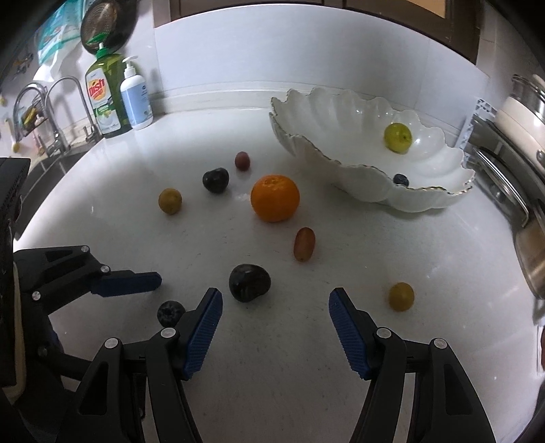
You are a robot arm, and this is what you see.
What's the distance to the surface at <213, 388> from the camera position? A rough figure will do.
Answer: 11 cm
Report the depth difference of the surface at <192, 266> with respect to the surface at <160, 315>. A rough figure will do.
Answer: 4 cm
For this image, determine the depth of the dark plum @ <249, 282>. A rough figure will do.
Answer: 14 cm
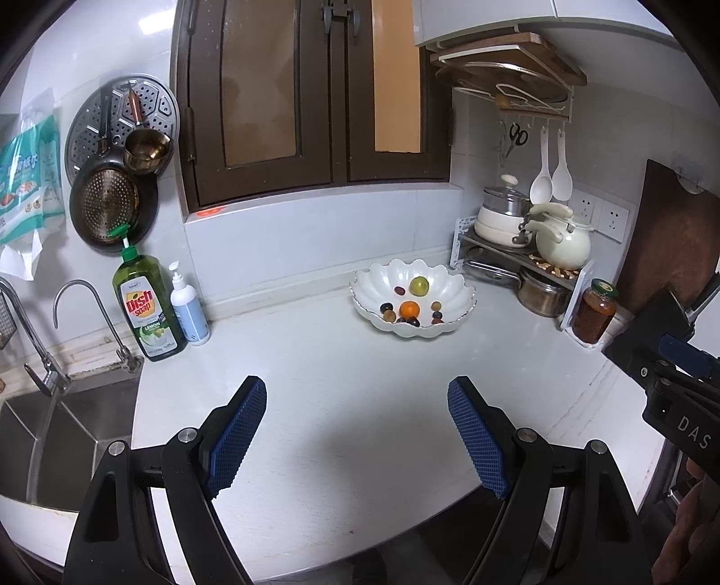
What's the distance to the surface at <447, 204> from the camera position? A rough figure will do.
Answer: 77 cm
Report the depth difference of the white scalloped bowl @ <459, 293> with respect to the pump bottle @ <189, 306>. A rough figure will do.
Answer: 14 cm
For this image, determine the depth of the surface at <343, 196>. A rough figure will do.
Answer: 62 cm
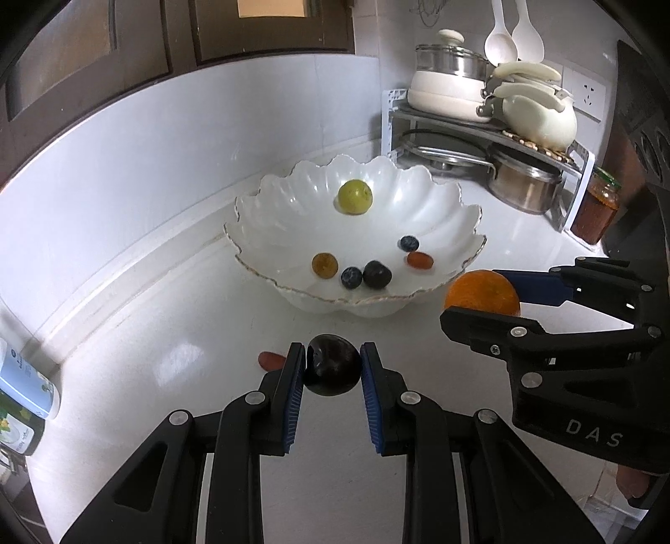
What's the distance to the orange @ <482, 294> from the camera position? A rough figure will do.
Answer: 11 cm
Report the depth difference of the surface at <222, 387> with respect to the dark plum @ <333, 365>. A rough figure will do.
Answer: 9 cm
For this image, determine the depth of the dark grape @ <376, 273>. A rough figure will do.
Answer: 24 cm
